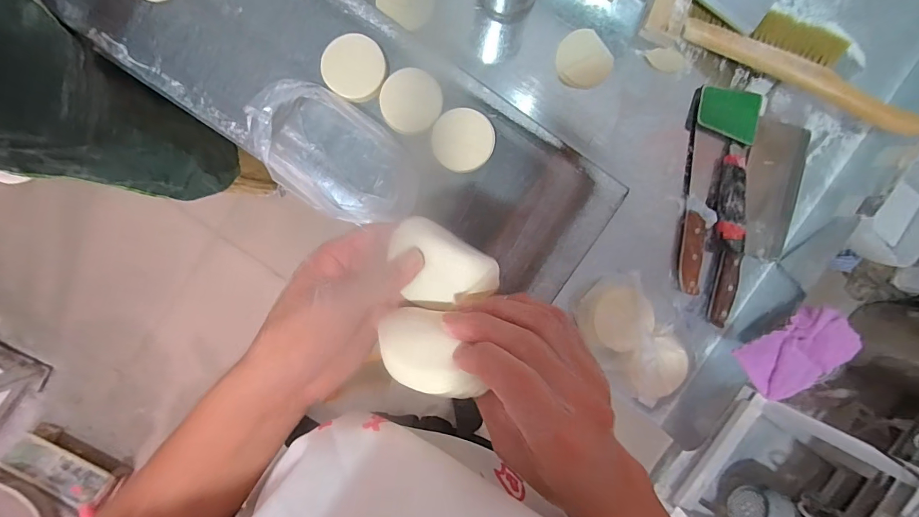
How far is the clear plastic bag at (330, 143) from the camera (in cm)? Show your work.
Edges: (250, 101), (411, 210)
True size ≈ 26.8 cm
Apparent size = √((411 − 250)² + (210 − 101)²) = 194 px
Focal length ≈ 400 px
Distance from the camera = focal length × true size ÷ apparent size = 400 × 26.8 ÷ 194 = 55.3 cm
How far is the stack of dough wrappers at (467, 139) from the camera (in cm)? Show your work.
Edges: (430, 139), (496, 139)
True size ≈ 9.3 cm
Apparent size = 496 − 430 = 66 px
Distance from the camera = focal length × true size ÷ apparent size = 400 × 9.3 ÷ 66 = 56.4 cm
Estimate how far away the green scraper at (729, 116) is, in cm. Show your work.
Edges: (697, 108), (758, 120)
True size ≈ 9.2 cm
Apparent size = √((758 − 697)² + (120 − 108)²) = 62 px
Distance from the camera = focal length × true size ÷ apparent size = 400 × 9.2 ÷ 62 = 59.4 cm
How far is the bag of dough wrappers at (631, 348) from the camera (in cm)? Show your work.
Edges: (595, 282), (667, 396)
True size ≈ 19.4 cm
Apparent size = √((667 − 595)² + (396 − 282)²) = 135 px
Distance from the camera = focal length × true size ÷ apparent size = 400 × 19.4 ÷ 135 = 57.5 cm
